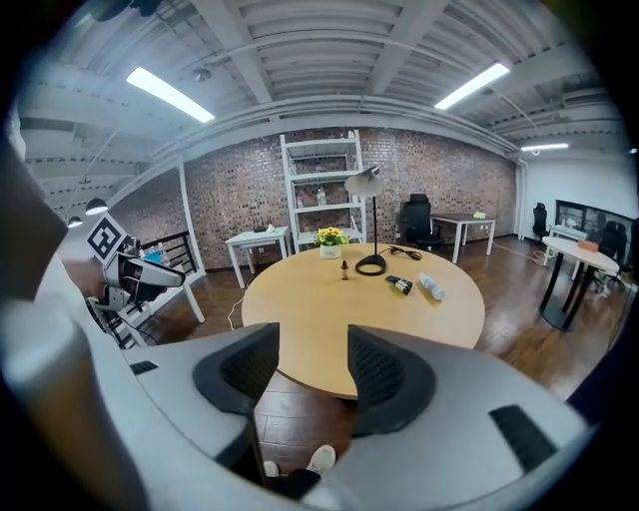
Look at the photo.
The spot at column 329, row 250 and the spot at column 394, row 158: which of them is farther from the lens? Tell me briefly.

The spot at column 394, row 158 is the farther one.

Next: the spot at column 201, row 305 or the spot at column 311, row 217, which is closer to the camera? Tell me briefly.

It's the spot at column 201, row 305.

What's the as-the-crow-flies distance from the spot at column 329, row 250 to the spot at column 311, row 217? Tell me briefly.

1.85 m

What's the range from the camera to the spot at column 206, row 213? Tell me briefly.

Maybe 2.56 m.

